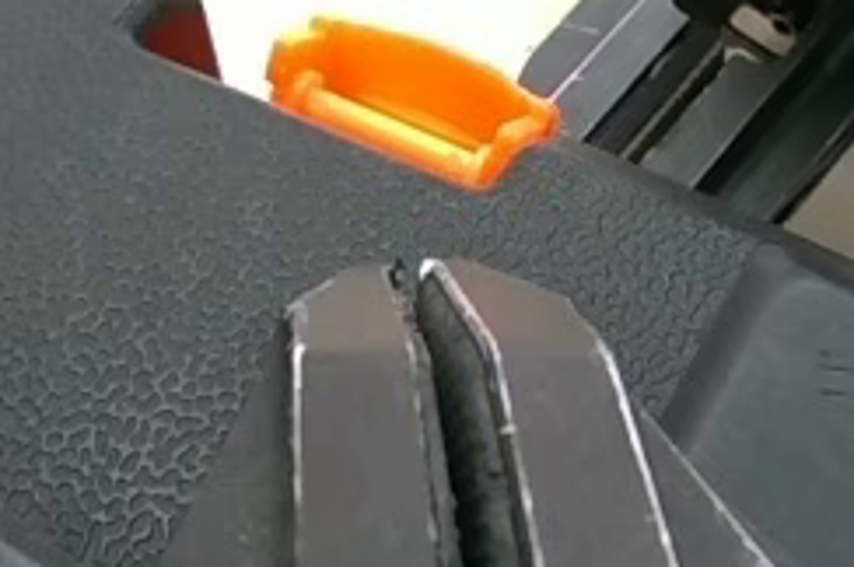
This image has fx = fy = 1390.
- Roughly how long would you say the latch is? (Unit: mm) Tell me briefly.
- Lengthwise, the latch comes in at around 29 millimeters.
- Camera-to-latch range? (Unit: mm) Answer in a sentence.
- Looking through the camera, the latch is about 142 millimeters away.
